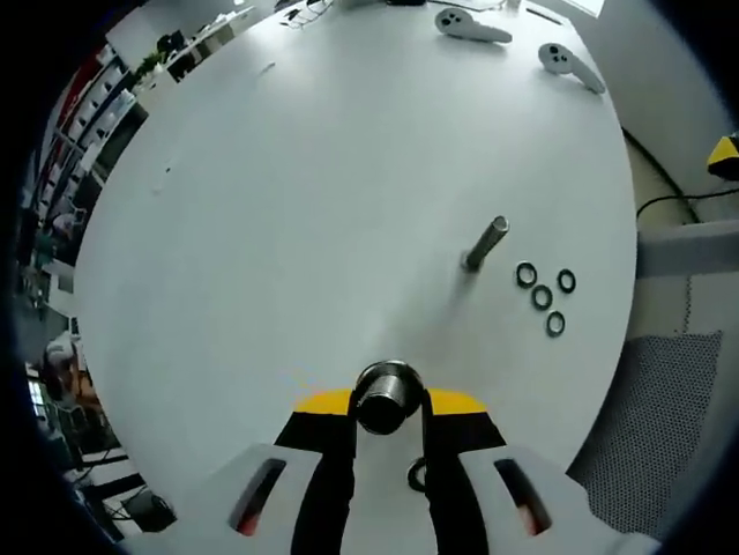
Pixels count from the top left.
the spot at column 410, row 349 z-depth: 15.4cm
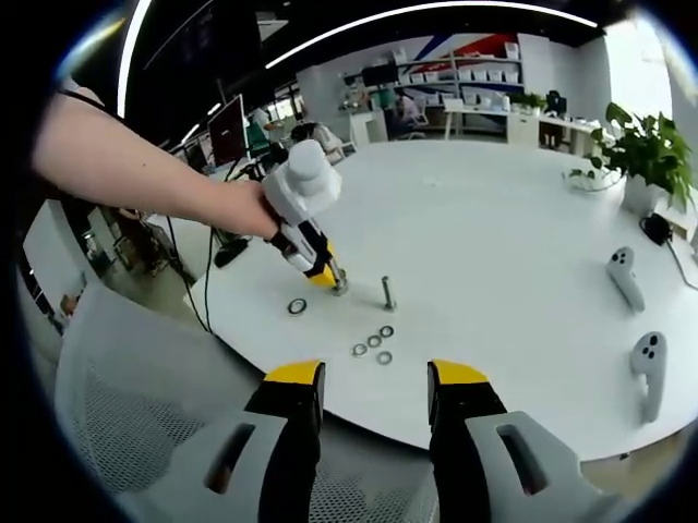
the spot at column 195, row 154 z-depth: 368.3cm
